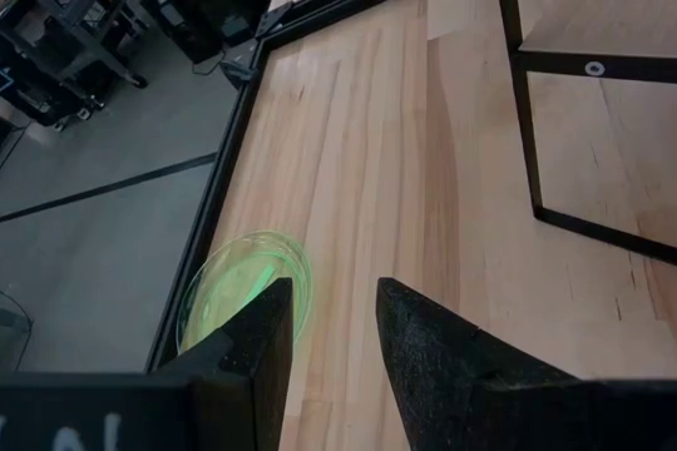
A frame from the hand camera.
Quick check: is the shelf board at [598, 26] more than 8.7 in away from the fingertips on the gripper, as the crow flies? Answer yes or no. no
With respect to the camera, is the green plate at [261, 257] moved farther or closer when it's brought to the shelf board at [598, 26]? closer
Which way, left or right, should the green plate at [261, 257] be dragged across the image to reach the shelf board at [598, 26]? right
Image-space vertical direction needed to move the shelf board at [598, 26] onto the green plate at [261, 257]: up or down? down
